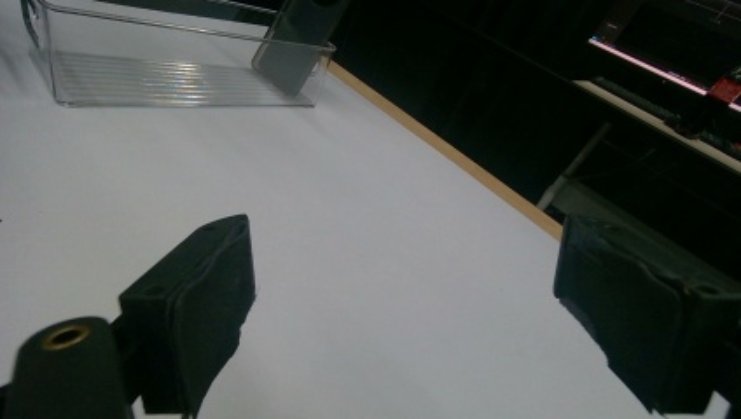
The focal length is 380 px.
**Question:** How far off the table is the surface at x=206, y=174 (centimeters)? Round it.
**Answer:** 0

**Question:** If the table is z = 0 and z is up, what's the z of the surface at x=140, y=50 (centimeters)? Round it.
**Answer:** 5

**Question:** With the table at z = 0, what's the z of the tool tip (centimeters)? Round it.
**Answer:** 12

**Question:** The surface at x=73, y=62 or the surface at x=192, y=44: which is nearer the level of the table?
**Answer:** surface at x=73, y=62

